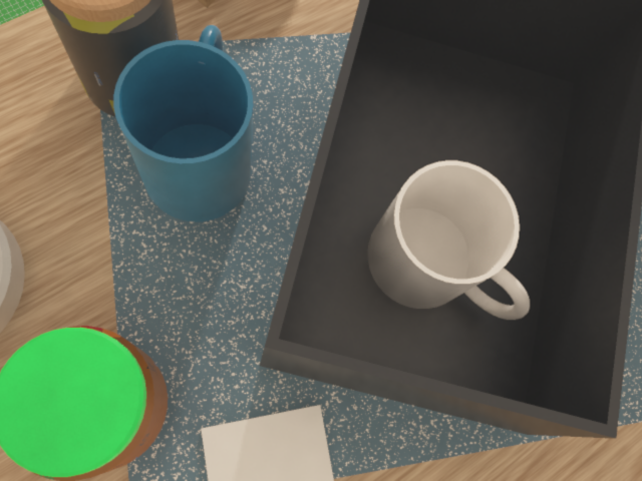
Q: The mug at (447, 241) from the jar at (77, 403), distance, in m? A rough figure will do.
A: It's about 0.28 m.
Q: Can you tell how far the jar at (77, 403) is from the camera, in m? A rough figure will do.
A: 0.35 m or so.
Q: What's the camera's distance to the mug at (447, 241), in m? A rough figure will do.
A: About 0.50 m.
Q: i need the depth for point (17, 357)
Measure in m. A rough figure will do.
A: Looks like 0.36 m.
Q: Which is farther out, point (54, 438) or point (170, 134)?
A: I'd go with point (170, 134).
Q: Could you figure out which of point (536, 96) and point (87, 268) is farther away?
A: It would be point (536, 96).
